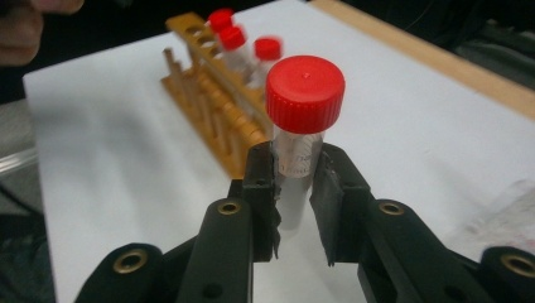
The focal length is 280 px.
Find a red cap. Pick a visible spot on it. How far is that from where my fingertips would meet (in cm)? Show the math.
Where the fingertips would meet: at (288, 167), depth ≈ 11.2 cm
Red cap: at (305, 83), depth ≈ 6.0 cm
Forward = object depth − fingertip depth = 6.0 − 11.2 = -5.2 cm
Right of the fingertips ≈ 0.0 cm
Down from the fingertips ≈ -2.1 cm
Straight-line distance = √(forward² + right² + down²) = √((-5.2)² + 0.0² + (-2.1)²) = 5.6 cm
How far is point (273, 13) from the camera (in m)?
0.529
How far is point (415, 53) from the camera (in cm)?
46.1
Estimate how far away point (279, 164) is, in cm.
8.3
